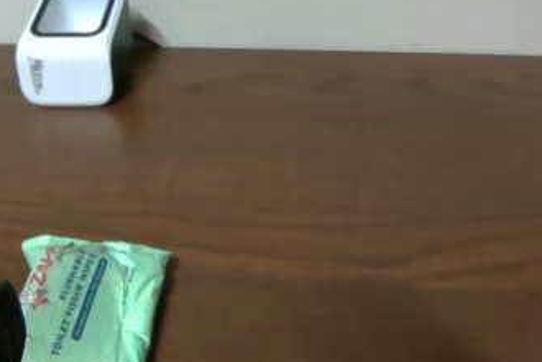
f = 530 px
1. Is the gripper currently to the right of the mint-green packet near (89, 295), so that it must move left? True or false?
True.
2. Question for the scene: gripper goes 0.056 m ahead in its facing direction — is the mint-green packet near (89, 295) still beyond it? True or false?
True.
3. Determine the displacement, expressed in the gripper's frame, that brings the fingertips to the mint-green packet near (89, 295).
0.095 m to the left, 0.115 m down, 0.133 m forward.
